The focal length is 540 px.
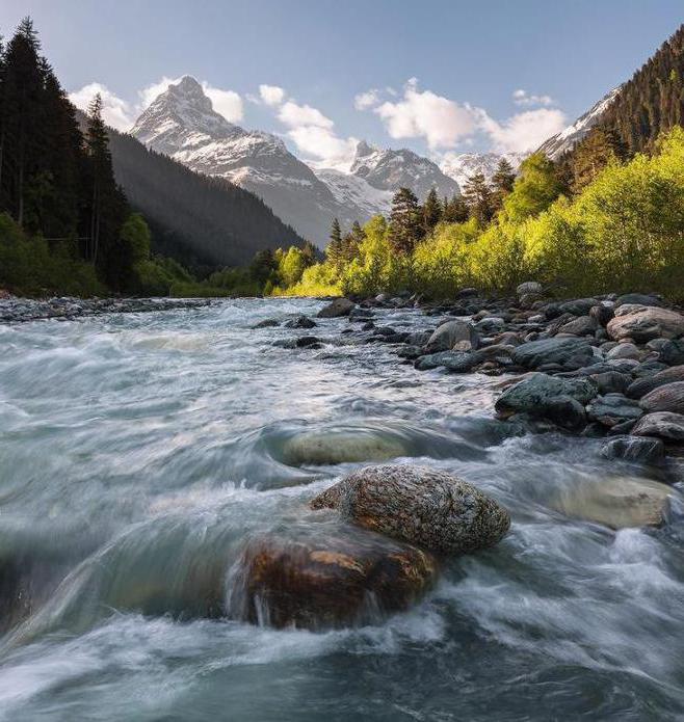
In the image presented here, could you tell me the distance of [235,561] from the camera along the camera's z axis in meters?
3.45

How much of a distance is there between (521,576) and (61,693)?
2814 millimetres

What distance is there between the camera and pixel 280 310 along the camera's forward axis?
1170 inches

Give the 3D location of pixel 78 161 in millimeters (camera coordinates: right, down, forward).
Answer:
(-25561, -19359, 52281)

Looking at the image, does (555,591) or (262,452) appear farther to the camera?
(262,452)

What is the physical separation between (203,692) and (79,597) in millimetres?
1455

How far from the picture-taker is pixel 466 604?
130 inches

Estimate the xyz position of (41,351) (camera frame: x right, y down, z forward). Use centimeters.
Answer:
(-731, -23, 1309)

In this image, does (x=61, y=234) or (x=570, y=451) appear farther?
(x=61, y=234)

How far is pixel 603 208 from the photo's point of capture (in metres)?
20.9

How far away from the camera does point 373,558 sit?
317cm

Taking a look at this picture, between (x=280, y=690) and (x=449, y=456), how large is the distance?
12.1ft

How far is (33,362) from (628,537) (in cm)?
1193

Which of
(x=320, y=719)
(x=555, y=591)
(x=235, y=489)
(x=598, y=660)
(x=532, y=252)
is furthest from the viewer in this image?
(x=532, y=252)

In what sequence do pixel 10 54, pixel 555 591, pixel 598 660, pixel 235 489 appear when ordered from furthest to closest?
pixel 10 54 > pixel 235 489 > pixel 555 591 > pixel 598 660

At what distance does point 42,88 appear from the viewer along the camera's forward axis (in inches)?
1762

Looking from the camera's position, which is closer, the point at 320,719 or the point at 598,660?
the point at 320,719

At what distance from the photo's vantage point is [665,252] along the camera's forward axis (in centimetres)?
1667

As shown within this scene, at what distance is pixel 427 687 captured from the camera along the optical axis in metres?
2.62

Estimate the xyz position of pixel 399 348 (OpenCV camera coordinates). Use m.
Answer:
(1.42, -0.31, 13.25)

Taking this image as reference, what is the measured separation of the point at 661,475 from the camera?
16.6ft

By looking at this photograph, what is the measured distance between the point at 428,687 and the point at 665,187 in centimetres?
2234

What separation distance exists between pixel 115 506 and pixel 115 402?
423 cm
